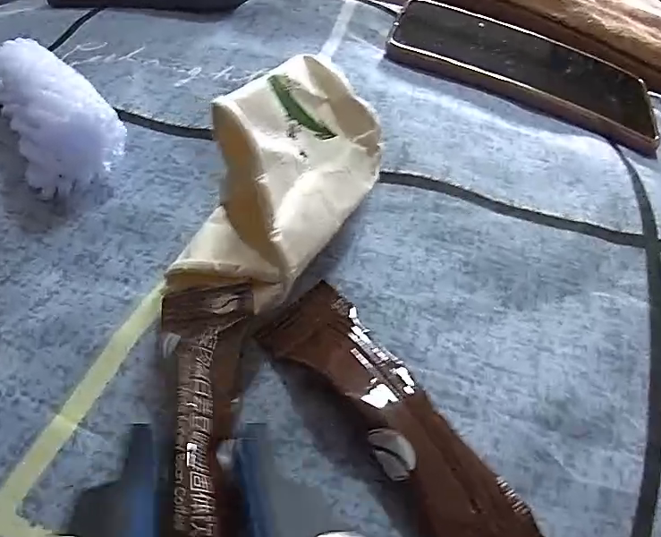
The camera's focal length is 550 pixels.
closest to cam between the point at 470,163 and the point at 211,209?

the point at 211,209

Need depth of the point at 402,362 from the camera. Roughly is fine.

149 millimetres

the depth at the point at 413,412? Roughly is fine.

125 millimetres

